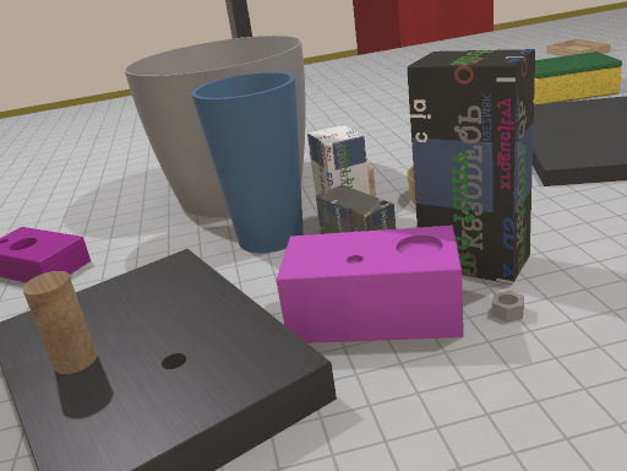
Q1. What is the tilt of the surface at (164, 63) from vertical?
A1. 2°

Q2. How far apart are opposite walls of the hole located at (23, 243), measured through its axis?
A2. 2 cm

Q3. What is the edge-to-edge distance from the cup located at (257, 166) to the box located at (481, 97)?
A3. 9 cm

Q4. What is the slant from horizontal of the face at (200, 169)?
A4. 80°

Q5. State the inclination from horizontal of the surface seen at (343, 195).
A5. 0°

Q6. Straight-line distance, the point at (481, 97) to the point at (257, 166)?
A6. 15 cm

